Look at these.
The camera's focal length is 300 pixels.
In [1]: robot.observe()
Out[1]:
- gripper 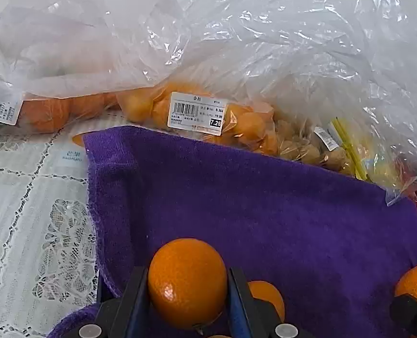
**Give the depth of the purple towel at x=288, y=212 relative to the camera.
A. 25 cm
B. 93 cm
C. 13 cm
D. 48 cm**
A. 25 cm

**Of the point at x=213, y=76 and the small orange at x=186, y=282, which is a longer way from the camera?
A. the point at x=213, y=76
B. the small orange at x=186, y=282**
A. the point at x=213, y=76

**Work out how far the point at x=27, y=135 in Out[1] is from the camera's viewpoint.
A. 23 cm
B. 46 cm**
A. 23 cm

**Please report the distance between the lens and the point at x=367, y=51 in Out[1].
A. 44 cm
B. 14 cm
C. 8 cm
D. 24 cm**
B. 14 cm

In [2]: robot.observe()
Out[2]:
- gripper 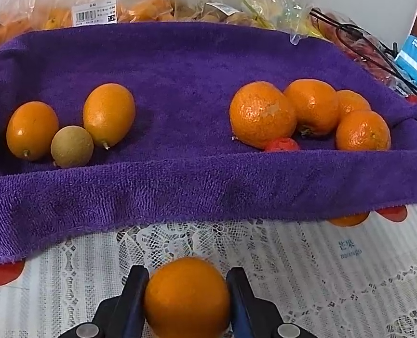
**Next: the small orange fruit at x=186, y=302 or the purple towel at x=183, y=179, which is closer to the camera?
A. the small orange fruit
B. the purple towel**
A. the small orange fruit

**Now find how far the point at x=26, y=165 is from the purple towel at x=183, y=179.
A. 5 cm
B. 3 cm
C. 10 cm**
C. 10 cm

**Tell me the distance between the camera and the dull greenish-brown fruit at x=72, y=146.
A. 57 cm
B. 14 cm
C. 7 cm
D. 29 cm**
B. 14 cm

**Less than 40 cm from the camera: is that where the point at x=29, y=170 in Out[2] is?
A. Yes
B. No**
A. Yes

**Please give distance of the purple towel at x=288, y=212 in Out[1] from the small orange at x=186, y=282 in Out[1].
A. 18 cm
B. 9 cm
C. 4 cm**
A. 18 cm

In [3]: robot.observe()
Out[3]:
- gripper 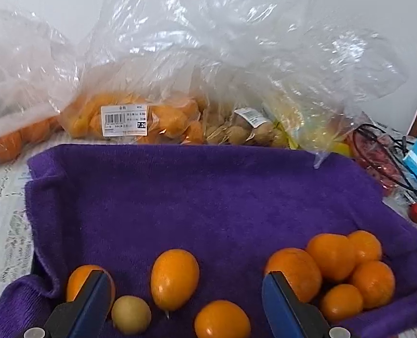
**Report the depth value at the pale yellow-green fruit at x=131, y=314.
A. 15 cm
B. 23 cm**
A. 15 cm

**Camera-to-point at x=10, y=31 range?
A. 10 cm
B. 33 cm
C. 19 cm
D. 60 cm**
C. 19 cm

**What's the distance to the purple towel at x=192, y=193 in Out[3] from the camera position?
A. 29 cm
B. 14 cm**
A. 29 cm

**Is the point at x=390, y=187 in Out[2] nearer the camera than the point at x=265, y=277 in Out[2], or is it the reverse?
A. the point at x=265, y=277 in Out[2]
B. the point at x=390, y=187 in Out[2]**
A. the point at x=265, y=277 in Out[2]

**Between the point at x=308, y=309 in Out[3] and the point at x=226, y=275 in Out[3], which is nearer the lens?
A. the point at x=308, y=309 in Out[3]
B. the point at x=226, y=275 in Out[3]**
A. the point at x=308, y=309 in Out[3]

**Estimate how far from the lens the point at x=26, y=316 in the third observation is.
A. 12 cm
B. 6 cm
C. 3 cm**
A. 12 cm

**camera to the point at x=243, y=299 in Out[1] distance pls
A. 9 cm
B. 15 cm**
A. 9 cm

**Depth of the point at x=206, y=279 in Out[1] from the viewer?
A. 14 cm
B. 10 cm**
B. 10 cm

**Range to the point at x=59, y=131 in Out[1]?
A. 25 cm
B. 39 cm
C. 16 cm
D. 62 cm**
A. 25 cm

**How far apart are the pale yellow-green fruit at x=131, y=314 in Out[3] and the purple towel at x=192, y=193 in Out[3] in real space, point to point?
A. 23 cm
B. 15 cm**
B. 15 cm

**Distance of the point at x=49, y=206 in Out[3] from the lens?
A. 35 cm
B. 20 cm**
B. 20 cm

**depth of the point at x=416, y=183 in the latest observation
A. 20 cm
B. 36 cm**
B. 36 cm

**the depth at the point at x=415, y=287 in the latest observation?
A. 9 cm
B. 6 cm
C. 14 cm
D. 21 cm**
D. 21 cm

